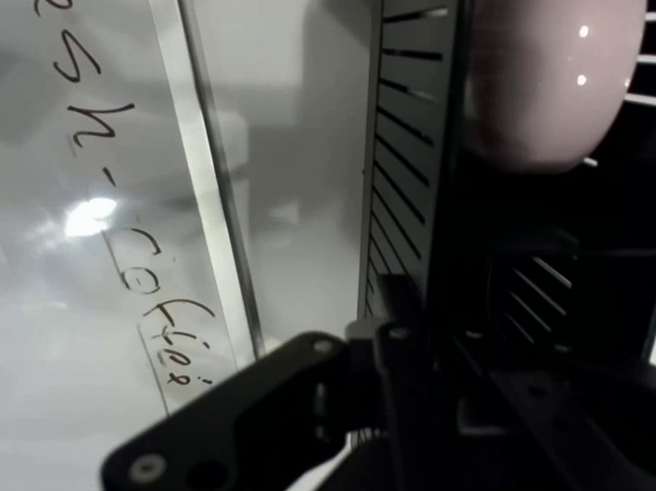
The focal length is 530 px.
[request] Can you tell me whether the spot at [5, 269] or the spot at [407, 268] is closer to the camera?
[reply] spot at [407, 268]
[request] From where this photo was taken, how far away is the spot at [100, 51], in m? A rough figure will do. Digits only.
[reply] 0.22
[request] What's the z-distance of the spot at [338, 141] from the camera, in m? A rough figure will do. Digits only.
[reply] 0.26
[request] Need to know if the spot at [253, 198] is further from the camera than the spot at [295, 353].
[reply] yes
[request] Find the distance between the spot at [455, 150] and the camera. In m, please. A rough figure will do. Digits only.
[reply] 0.13
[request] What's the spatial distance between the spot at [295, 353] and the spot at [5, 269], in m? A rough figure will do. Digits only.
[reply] 0.21
